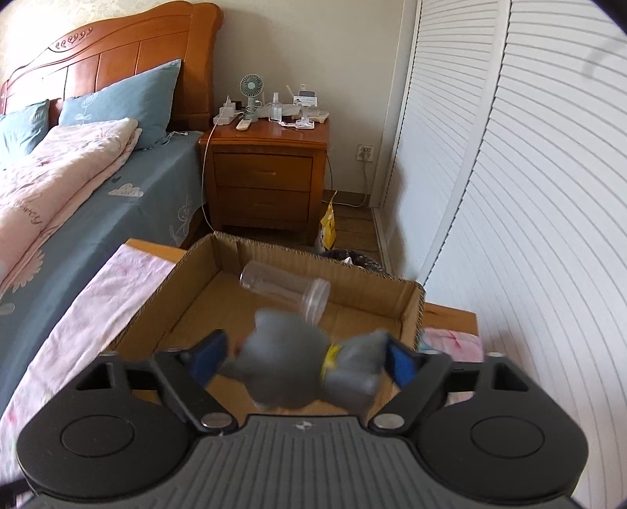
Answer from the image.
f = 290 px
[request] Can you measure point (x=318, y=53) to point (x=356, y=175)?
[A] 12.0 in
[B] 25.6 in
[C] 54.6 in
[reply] [B] 25.6 in
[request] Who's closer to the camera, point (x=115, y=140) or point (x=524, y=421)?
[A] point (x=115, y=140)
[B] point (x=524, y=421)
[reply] [B] point (x=524, y=421)
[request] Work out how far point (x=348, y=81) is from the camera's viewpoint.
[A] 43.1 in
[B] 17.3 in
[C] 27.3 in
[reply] [A] 43.1 in
